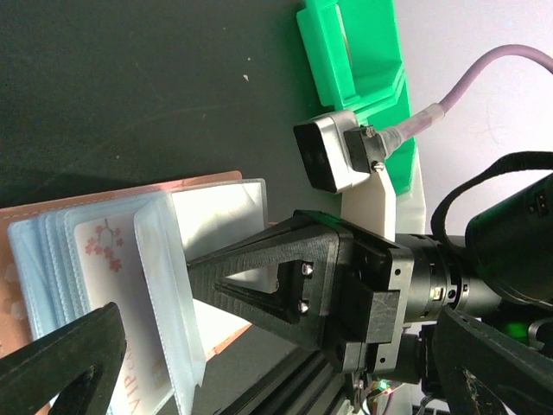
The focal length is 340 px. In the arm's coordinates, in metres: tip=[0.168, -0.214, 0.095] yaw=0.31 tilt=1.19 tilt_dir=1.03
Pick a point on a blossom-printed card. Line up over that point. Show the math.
Blossom-printed card: pixel (106, 241)
Spot straight below the gripper: (151, 316)
Error right in the image ~ -0.013 m
Error up in the image ~ 0.026 m
Image right, in the arm's axes = (cos(yaw), sin(yaw)) = (cos(0.31), sin(0.31)) = (0.952, 0.305)
Image up, in the arm's axes = (-sin(yaw), cos(yaw)) = (-0.305, 0.952)
Move = error right * image right + error up * image up = -0.013 * (0.952, 0.305) + 0.026 * (-0.305, 0.952) = (-0.020, 0.021) m
New position = tip + move = (0.168, -0.214) + (-0.020, 0.021) = (0.148, -0.193) m
Distance to move = sqrt((-0.020)**2 + 0.021**2) = 0.029 m
Lined up already (within 0.02 m)? 0.029 >= 0.02, so no
